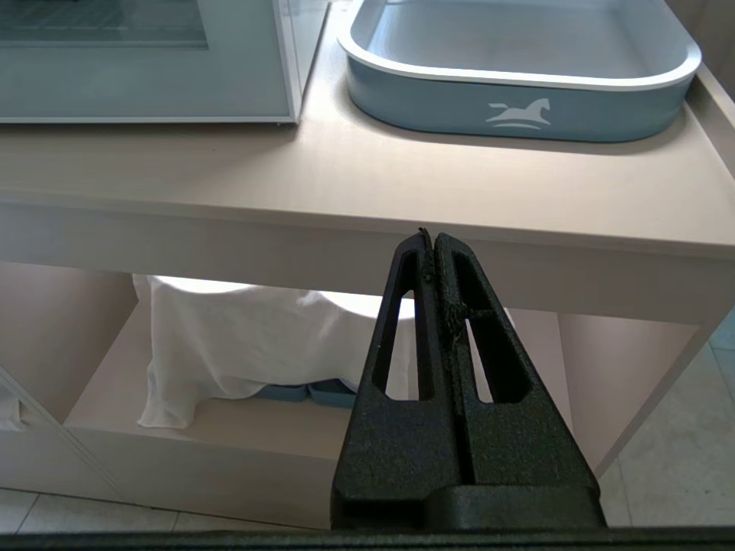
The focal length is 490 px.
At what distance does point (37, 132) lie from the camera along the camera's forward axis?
1.559 ft

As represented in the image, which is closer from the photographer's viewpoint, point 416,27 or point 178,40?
point 178,40

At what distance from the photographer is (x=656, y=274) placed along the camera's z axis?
39.0cm

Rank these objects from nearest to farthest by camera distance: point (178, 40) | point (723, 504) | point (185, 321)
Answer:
point (178, 40)
point (185, 321)
point (723, 504)

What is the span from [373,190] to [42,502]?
46.09 inches

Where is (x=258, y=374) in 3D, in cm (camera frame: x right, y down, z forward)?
(-16.5, 15.1, 76.8)

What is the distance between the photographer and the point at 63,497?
1.13 m

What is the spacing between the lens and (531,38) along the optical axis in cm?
59.7

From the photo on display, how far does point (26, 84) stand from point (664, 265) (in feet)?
1.82

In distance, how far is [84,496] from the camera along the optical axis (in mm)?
1104

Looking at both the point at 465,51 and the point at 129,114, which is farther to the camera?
the point at 465,51

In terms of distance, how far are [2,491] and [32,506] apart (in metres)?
0.09

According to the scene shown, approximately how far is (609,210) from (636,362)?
0.27 metres

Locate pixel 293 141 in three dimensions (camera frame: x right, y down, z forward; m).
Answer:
(-0.066, -0.122, 0.457)

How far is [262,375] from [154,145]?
412 millimetres

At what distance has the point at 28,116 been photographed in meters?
0.46

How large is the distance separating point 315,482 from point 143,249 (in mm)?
546

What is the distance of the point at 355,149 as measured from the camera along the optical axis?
447mm

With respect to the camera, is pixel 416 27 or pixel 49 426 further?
pixel 49 426

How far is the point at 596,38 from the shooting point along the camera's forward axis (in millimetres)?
590

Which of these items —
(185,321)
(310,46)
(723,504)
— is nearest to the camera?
(310,46)

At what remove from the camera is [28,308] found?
729 mm

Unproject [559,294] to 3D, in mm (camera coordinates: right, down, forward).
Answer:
(165, 16, 419)
